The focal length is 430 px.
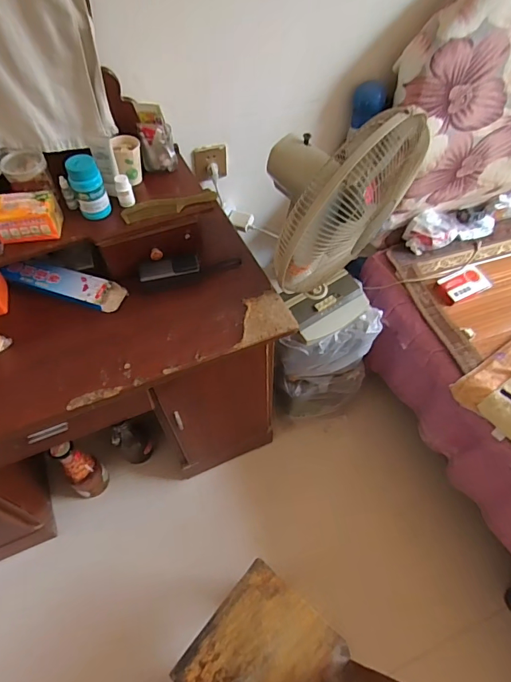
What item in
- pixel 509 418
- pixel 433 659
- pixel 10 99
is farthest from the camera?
pixel 433 659

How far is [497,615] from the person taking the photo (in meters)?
1.204

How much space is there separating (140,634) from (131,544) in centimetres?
25.6

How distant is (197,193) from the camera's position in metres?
0.916

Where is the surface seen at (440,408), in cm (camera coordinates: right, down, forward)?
(50.3, 18.4, 116.9)

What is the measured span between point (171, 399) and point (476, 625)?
110.3 centimetres

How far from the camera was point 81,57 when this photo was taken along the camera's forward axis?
77.4 cm

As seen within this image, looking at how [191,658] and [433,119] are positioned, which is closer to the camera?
[191,658]

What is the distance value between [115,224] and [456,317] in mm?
914

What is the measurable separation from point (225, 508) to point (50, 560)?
0.565m

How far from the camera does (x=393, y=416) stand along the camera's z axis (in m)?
1.421

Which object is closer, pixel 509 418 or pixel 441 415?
pixel 509 418

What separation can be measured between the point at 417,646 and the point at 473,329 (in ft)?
3.301

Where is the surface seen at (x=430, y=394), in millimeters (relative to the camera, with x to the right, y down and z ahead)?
(484, 148, 1189)

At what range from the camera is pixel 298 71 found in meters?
1.063

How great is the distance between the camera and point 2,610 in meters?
1.248

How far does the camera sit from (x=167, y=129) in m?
0.905

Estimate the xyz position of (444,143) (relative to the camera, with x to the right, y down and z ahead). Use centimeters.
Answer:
(47.9, -50.0, 108.9)

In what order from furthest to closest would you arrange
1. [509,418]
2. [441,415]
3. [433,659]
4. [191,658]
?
[433,659] > [441,415] > [509,418] > [191,658]

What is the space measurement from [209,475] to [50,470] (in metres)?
0.511

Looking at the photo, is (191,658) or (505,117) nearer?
(191,658)

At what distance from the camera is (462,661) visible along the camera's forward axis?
49.60 inches

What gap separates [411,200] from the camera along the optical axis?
4.014 ft
